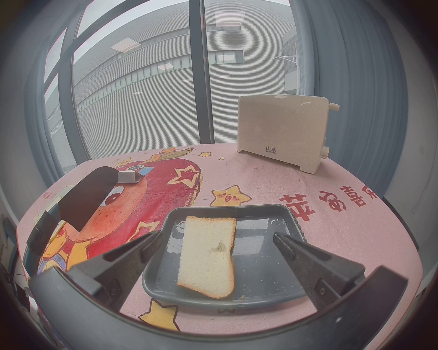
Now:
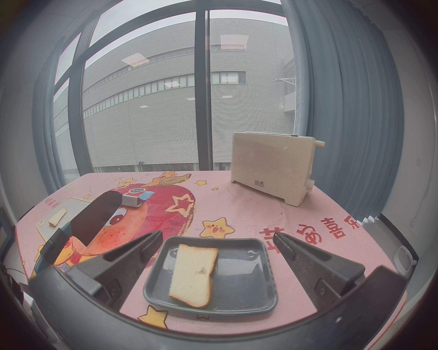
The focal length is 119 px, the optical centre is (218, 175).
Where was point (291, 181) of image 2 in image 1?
[305, 145]
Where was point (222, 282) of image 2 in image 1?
[246, 259]
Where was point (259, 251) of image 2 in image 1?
[285, 219]
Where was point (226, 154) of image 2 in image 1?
[228, 134]
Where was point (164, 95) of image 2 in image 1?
[158, 79]
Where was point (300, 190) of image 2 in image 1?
[316, 156]
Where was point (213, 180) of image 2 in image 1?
[218, 152]
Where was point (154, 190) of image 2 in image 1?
[154, 165]
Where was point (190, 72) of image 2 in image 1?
[184, 53]
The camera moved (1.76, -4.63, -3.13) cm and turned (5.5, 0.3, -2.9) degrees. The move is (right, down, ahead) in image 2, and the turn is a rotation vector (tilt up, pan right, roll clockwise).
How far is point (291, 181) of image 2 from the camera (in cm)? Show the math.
Same point in image 1: (305, 145)
Lens distortion: too large to triangulate
Estimated depth ≈ 24.9 cm
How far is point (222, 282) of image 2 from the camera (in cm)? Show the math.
Same point in image 1: (246, 259)
Lens distortion: too large to triangulate
Estimated depth ≈ 11.9 cm
